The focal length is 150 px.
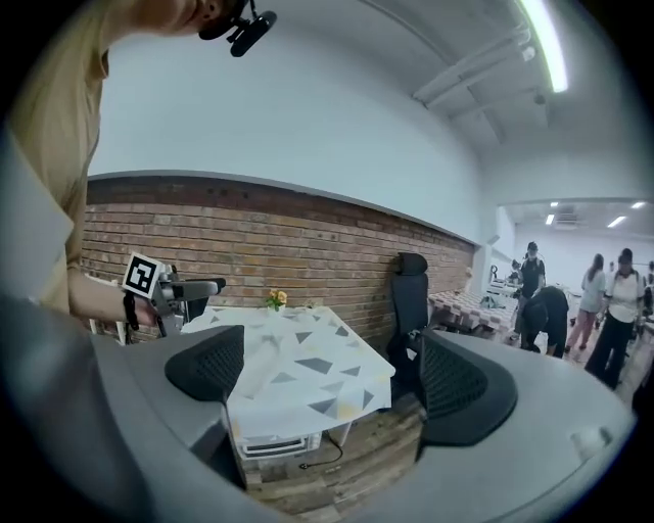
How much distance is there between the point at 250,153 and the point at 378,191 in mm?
737

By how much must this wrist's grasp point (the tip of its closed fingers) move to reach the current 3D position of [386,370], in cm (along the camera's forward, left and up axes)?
(30.7, -19.6, -32.1)

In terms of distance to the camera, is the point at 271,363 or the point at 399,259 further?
the point at 399,259

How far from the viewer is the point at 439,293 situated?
4.769ft

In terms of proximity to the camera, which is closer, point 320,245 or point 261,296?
point 261,296

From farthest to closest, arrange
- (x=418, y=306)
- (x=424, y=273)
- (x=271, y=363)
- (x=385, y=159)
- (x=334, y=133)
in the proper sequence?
(x=424, y=273) > (x=418, y=306) > (x=385, y=159) > (x=334, y=133) > (x=271, y=363)

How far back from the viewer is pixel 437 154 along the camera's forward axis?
1.140 metres

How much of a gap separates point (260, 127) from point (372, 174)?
0.678m

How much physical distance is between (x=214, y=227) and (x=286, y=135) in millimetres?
599

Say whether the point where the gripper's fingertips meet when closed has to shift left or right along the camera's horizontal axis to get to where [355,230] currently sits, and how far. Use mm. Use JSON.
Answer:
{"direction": "right", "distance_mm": 183}

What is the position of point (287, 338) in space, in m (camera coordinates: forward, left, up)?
(0.565, 0.165, -0.336)

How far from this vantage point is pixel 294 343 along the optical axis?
538 millimetres

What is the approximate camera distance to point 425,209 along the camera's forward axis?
108.8 centimetres

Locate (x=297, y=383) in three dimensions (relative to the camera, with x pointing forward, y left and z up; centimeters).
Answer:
(34.7, 8.5, -35.3)

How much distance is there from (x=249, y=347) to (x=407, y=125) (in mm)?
1762

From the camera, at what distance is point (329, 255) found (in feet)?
3.108

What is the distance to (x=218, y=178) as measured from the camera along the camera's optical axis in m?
0.613

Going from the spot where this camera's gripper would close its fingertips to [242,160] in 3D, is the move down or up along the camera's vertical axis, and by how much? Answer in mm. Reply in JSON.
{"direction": "up", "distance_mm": 488}

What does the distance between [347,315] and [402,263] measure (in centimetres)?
52.8

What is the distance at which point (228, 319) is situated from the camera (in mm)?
620

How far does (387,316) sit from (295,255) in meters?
0.915

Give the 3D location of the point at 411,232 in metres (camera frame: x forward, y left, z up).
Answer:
(1.226, -0.714, 0.201)

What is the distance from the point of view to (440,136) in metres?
1.167

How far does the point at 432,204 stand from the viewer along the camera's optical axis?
1.125 metres

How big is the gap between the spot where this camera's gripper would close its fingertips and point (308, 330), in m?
0.618

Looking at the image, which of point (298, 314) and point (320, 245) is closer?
point (298, 314)

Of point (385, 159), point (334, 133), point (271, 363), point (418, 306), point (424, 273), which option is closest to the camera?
point (271, 363)
